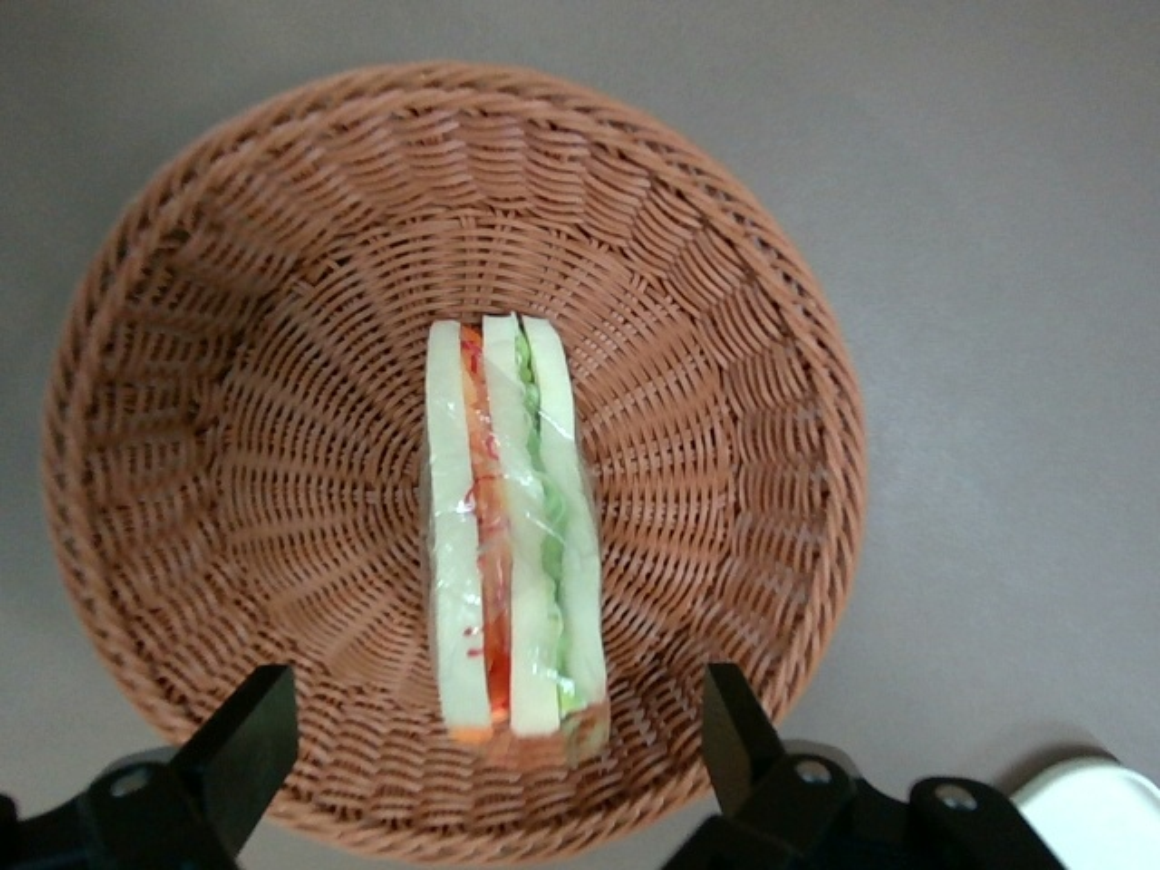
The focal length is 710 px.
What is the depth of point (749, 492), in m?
0.285
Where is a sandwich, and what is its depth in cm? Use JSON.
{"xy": [510, 546], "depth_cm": 20.9}
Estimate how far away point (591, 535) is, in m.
0.220
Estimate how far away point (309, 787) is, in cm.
27.7
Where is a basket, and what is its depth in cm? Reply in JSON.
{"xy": [220, 417], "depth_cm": 28.9}
